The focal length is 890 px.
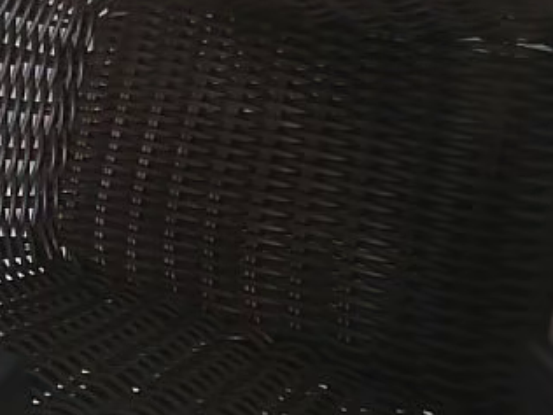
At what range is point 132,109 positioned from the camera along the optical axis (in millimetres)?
380

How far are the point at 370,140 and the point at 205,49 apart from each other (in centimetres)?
8.6

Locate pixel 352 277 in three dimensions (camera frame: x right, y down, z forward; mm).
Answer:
(27, 25, 318)

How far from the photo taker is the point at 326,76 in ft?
1.101

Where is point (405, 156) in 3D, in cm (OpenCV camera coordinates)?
(4.5, -1.8, 31.6)

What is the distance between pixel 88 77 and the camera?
0.394 meters

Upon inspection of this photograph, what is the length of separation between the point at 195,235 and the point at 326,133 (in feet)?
0.221

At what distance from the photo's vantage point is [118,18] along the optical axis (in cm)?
39.1

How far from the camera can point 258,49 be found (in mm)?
352

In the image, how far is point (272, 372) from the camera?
314 millimetres

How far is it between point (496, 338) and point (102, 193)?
178 mm

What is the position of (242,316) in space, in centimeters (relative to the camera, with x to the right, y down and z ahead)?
(-1.3, 4.1, 33.9)

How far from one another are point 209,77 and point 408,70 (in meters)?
0.086

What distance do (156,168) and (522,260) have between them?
0.503 feet

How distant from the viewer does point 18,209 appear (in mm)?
391

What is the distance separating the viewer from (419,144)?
1.030 ft

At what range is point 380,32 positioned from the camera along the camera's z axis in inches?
12.88

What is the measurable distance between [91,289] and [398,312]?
0.451ft
